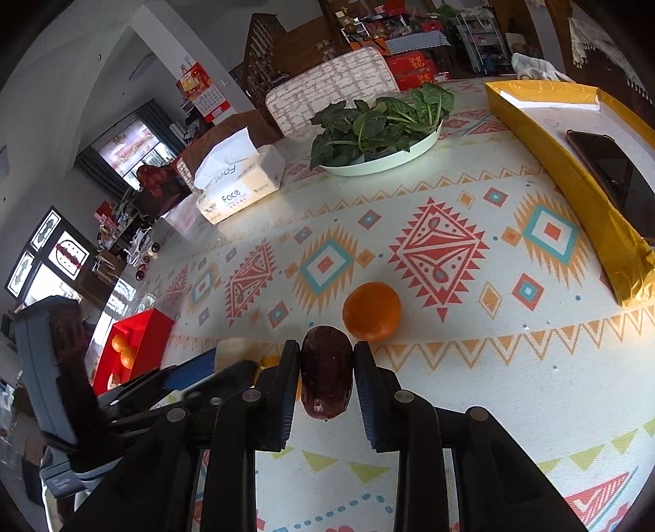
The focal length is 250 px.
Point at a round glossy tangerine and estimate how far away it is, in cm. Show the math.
Position in the image: (371, 309)
Endpoints: (371, 282), (371, 341)
Size in pixels = 341 - 282 = 59 px
True size ≈ 3.3 cm
Distance from the camera = focal length × true size / size in pixels = 250 × 3.3 / 59 = 14.0 cm
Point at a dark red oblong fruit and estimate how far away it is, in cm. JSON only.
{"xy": [326, 353], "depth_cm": 10.6}
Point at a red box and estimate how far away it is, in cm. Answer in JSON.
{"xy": [146, 331], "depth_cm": 25.2}
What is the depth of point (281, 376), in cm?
8.5
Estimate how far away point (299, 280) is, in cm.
21.5
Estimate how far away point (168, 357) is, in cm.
25.6
